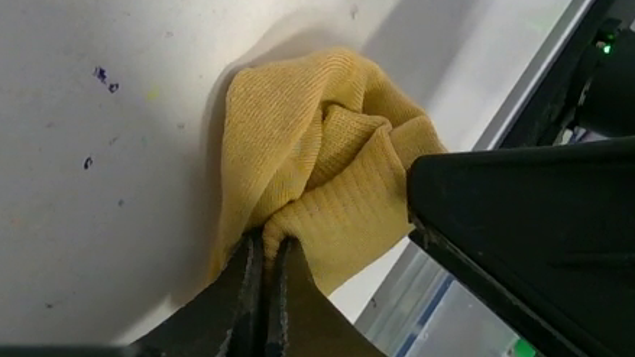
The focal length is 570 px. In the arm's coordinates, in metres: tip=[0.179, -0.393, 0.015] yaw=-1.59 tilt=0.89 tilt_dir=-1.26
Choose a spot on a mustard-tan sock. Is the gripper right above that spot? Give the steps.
Mustard-tan sock: pixel (320, 164)
Where the gripper would land: (273, 248)
Gap right in the image: about 0.012 m
Gap up in the image: about 0.023 m
Image right, in the arm's axes = (cos(yaw), sin(yaw)) = (cos(-1.59), sin(-1.59)) = (-0.019, -1.000)
Image up, in the arm's axes = (-sin(yaw), cos(yaw)) = (1.000, -0.019)
Move = gap right * image right + gap up * image up = 0.012 * (-0.019, -1.000) + 0.023 * (1.000, -0.019) = (0.023, -0.012) m
New position = tip + move = (0.179, -0.393) + (0.023, -0.012) = (0.202, -0.405) m
Distance to move = sqrt(0.023^2 + (-0.012)^2) = 0.026 m
Lined up (within 0.02 m)? 0.026 >= 0.02, so no
